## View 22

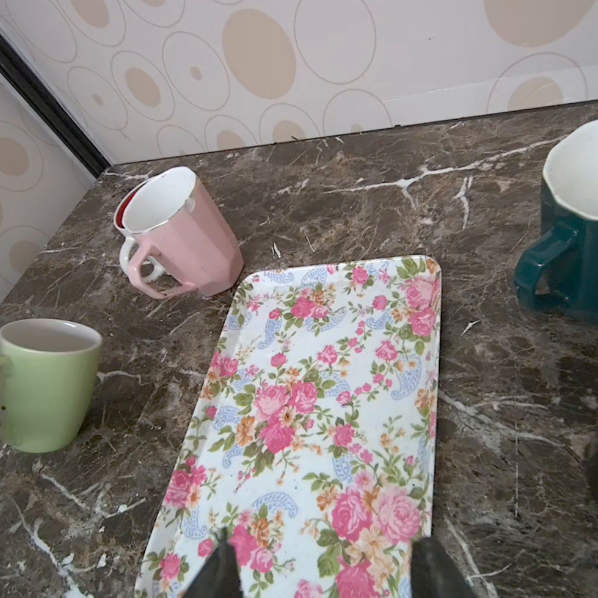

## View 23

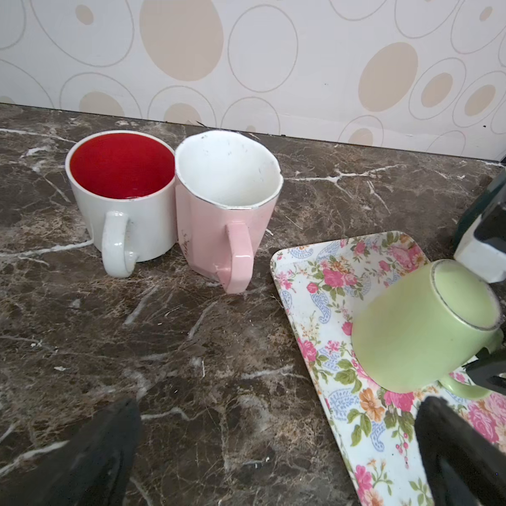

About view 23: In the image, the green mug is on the right.
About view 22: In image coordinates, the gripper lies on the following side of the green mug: right.
